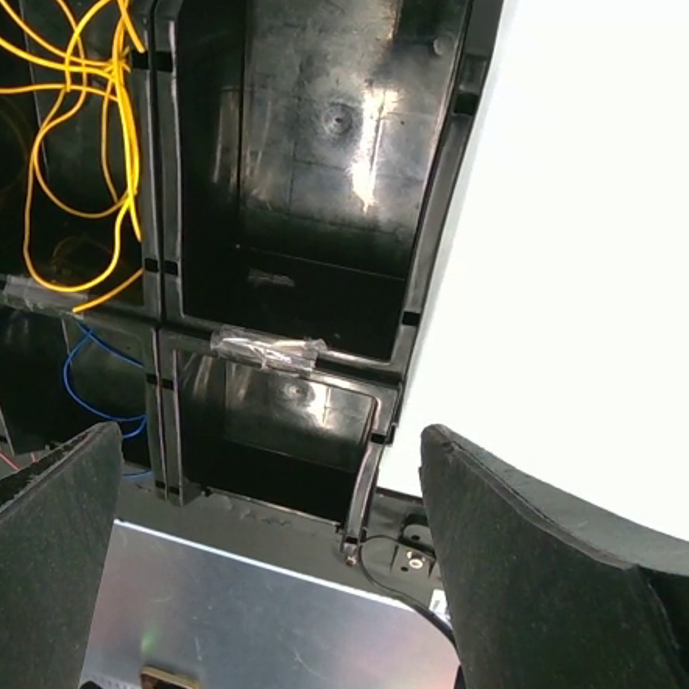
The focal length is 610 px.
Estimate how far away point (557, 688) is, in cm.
7.7
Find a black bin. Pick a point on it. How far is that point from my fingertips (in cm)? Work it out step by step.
Where the fingertips would meet: pixel (268, 430), depth ≈ 14.9 cm
Black bin: pixel (317, 103), depth ≈ 29.6 cm
Forward = object depth − fingertip depth = 29.6 − 14.9 = 14.7 cm
Right of the fingertips ≈ 2.3 cm
Down from the fingertips ≈ -14.2 cm
Straight-line distance = √(forward² + right² + down²) = √(14.7² + 2.3² + (-14.2)²) = 20.6 cm
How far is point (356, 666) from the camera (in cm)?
58.8
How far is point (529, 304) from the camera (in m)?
0.329
